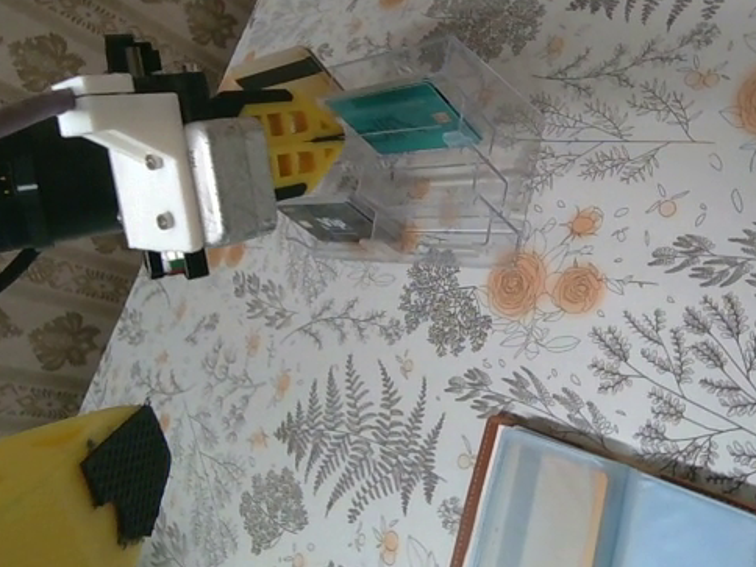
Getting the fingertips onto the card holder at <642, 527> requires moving 3in right, 7in down and 4in forward.
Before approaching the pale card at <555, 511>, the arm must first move 2in right and 7in down.
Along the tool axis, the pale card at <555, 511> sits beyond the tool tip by 5in.
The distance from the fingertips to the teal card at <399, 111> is 11in.
